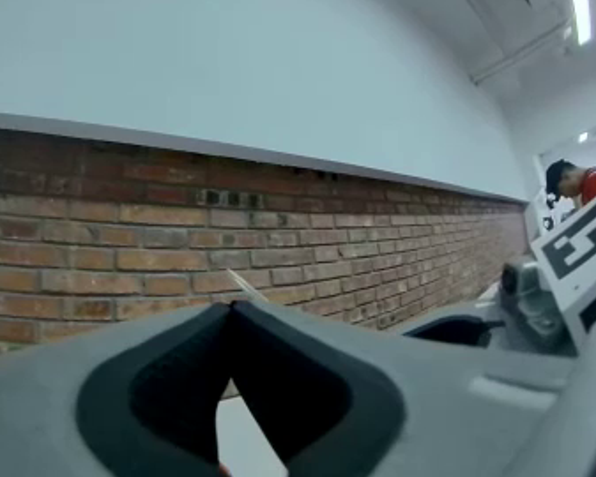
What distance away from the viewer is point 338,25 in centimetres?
102.6

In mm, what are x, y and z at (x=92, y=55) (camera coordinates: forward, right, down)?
(386, -447, -398)

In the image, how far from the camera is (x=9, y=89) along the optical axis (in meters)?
0.276

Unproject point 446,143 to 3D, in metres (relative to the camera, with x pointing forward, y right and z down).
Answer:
(1.552, 0.940, -0.535)

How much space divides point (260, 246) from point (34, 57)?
0.772m

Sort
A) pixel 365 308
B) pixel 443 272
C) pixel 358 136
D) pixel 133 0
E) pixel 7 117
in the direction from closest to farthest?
pixel 7 117 → pixel 133 0 → pixel 358 136 → pixel 365 308 → pixel 443 272

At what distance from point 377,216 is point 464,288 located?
3.480 ft

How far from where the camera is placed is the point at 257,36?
699mm

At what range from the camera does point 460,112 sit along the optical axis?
6.437ft

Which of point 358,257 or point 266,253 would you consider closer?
point 266,253

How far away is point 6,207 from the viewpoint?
0.377 metres

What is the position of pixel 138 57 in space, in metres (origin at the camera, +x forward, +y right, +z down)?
(0.457, -0.364, -0.422)

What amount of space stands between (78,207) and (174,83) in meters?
0.386

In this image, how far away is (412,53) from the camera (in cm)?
156.3

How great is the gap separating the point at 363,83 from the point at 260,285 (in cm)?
92.1

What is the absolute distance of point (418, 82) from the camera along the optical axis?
1475 millimetres

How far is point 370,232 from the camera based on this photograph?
1.148 metres

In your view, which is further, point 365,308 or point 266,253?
point 365,308

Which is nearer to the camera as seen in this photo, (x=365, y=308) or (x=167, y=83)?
(x=167, y=83)

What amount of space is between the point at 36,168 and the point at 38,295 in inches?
11.91

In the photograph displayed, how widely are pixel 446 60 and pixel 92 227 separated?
302.8 centimetres

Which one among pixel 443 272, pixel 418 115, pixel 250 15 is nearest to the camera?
pixel 250 15

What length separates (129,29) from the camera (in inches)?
17.24
